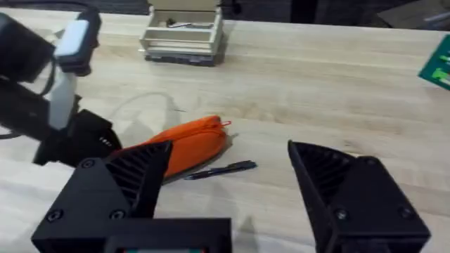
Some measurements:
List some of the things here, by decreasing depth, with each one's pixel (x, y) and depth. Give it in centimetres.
- beige plastic box: [185, 30], 61.2 cm
- dark blue pen: [243, 165], 50.4 cm

